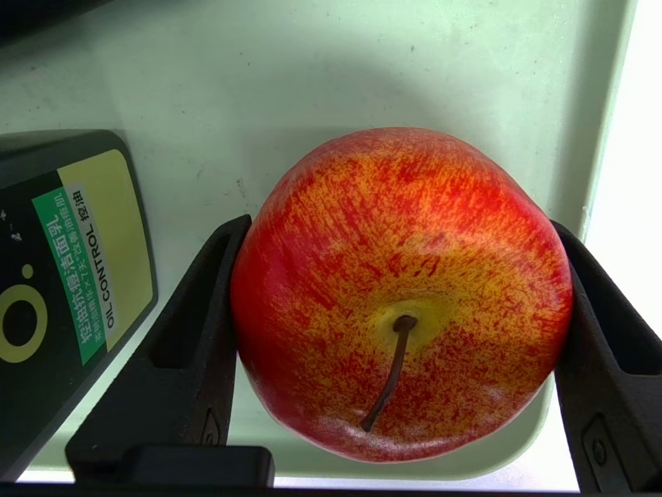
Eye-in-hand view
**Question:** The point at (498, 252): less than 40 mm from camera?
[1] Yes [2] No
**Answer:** 2

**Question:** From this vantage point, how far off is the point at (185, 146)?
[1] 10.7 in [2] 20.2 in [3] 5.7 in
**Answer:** 3

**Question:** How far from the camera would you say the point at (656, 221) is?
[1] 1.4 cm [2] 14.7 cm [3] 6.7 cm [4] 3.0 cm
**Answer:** 2

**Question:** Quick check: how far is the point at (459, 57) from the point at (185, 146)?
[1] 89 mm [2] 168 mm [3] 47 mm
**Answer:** 1

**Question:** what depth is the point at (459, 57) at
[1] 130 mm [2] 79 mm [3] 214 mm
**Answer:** 1

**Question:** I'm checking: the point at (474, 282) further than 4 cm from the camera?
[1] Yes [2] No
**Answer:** 1

